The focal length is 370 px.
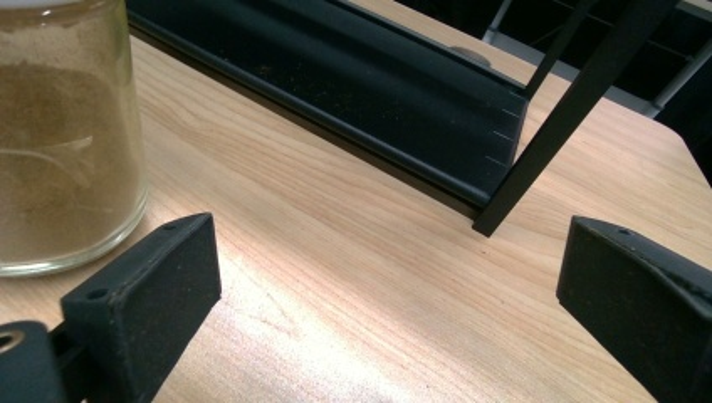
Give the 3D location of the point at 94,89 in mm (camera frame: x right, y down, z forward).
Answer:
(-96, -42, 133)

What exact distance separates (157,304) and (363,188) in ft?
0.69

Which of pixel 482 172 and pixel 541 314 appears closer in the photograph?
pixel 541 314

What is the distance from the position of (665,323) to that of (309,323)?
15.0 cm

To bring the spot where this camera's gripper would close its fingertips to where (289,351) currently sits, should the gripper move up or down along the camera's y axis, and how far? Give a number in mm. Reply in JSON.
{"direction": "down", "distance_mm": 63}

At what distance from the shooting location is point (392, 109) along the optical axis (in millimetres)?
338

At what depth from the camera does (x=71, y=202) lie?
5.76 inches

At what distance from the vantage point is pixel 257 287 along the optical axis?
7.54 inches

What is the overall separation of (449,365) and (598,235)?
13.6 centimetres

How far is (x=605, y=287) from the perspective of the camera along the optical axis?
79 millimetres

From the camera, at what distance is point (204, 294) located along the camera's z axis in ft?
0.28

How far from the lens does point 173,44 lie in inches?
13.10

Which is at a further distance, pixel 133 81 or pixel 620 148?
pixel 620 148

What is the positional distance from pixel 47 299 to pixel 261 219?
107mm

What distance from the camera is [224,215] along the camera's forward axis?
0.22 meters

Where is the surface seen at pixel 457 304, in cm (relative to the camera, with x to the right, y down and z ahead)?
(6.2, 6.2, 22.1)

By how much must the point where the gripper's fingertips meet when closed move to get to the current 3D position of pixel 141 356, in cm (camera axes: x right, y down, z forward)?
(-4.6, 1.9, -4.9)

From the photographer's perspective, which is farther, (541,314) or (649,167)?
(649,167)

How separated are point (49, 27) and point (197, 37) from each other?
0.828ft

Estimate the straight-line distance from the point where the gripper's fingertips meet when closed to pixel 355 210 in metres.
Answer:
0.14

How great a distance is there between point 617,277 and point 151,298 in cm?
9.2

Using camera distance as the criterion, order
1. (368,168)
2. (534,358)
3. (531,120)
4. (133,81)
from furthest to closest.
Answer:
1. (531,120)
2. (368,168)
3. (534,358)
4. (133,81)

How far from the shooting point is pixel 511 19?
155.8 cm

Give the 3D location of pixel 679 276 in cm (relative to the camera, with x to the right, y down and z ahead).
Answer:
(5.7, 1.3, 6.4)

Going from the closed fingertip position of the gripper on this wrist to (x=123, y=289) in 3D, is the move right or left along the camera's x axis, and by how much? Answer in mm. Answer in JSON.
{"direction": "left", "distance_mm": 47}

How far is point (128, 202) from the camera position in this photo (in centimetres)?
17.6

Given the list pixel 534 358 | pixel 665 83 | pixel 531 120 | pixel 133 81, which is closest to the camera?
pixel 133 81
